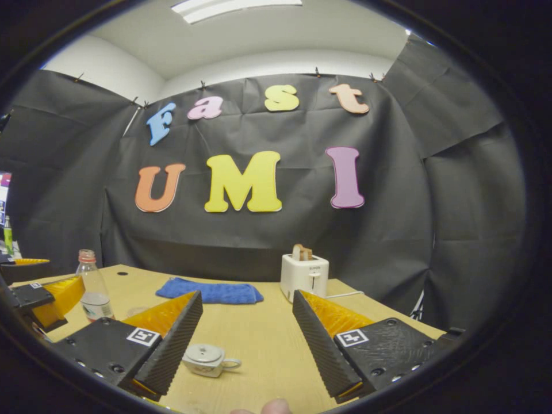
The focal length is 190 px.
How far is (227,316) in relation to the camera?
39.5 cm

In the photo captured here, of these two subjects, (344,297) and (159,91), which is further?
(159,91)

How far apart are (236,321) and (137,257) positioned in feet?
2.366

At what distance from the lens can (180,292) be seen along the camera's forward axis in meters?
0.467

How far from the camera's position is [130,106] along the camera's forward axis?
887 mm

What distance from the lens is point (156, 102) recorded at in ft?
3.242

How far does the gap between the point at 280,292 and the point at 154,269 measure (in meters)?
0.634

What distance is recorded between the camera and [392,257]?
2.104ft

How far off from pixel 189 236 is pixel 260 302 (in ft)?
1.505

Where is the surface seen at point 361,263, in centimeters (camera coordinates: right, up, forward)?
(37.3, -26.4, 69.0)

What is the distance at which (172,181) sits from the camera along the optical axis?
2.671 ft

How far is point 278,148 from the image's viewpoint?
0.810 meters

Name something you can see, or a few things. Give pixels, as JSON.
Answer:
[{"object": "small pale teapot", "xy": [209, 360]}, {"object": "bottle", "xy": [94, 286]}]

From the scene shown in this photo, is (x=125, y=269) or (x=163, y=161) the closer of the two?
(x=125, y=269)

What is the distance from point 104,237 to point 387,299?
1.536 meters

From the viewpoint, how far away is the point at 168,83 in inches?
50.71

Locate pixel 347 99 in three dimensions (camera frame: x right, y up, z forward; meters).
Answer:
(0.429, 0.679, 0.807)

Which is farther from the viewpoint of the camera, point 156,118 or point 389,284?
point 156,118
